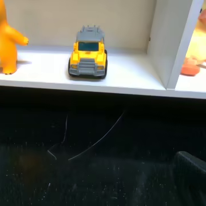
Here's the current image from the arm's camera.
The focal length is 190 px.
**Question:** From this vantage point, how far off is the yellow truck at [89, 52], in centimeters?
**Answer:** 28.8 centimeters

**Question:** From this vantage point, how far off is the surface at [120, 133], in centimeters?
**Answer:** 33.9 centimeters

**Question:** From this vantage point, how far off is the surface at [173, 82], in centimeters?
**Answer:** 29.8 centimeters

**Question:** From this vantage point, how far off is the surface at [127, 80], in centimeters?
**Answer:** 31.7 centimeters

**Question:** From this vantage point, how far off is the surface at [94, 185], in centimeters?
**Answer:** 24.9 centimeters

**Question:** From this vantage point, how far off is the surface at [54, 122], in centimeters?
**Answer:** 35.0 centimeters

